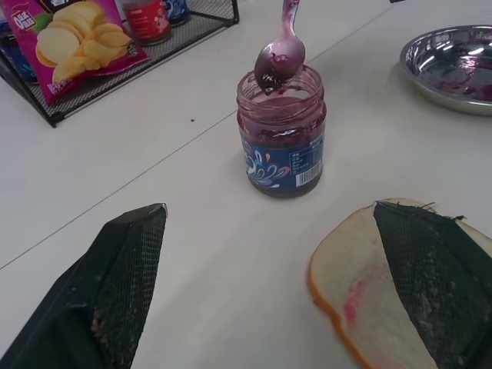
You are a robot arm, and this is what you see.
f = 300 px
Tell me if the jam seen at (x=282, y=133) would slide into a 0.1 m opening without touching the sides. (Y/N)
Y
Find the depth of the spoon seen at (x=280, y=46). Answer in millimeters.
Somewhere near 171 mm.
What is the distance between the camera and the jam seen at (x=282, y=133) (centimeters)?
Looks like 17.5 cm.
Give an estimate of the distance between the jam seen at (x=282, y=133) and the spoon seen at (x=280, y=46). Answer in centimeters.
Roughly 4.9 cm in a straight line.
